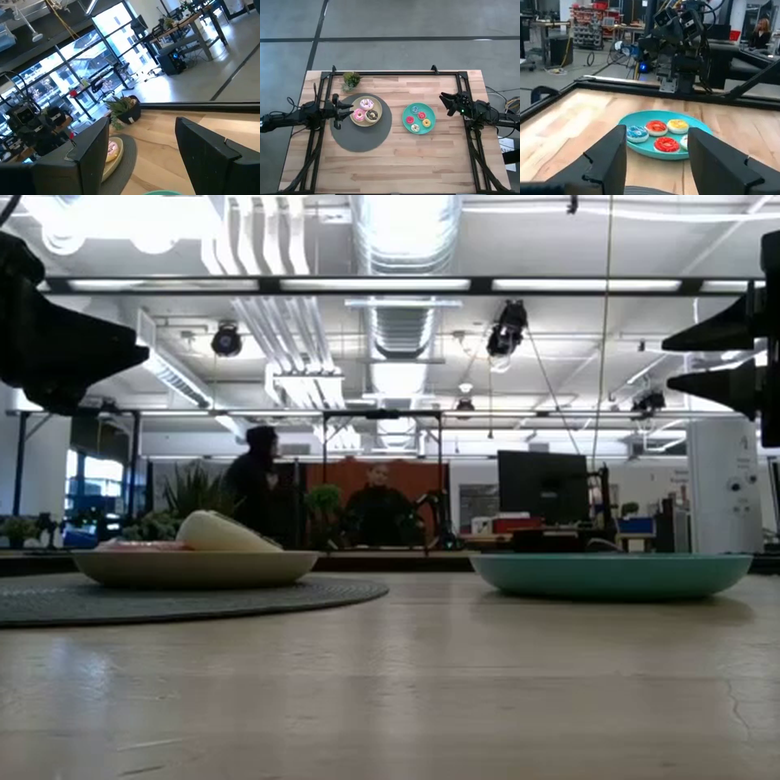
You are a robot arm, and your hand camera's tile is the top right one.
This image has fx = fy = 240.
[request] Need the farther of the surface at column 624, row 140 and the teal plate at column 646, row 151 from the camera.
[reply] The teal plate at column 646, row 151
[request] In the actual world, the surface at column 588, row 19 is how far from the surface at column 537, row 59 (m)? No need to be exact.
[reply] Approximately 1.24 meters
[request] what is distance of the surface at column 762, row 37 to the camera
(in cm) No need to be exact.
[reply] Approximately 384 centimeters
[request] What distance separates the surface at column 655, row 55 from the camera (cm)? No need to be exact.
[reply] Approximately 64 centimeters
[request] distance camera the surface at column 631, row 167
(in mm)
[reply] Approximately 379 millimeters
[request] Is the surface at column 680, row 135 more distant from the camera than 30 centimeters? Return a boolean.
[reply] True
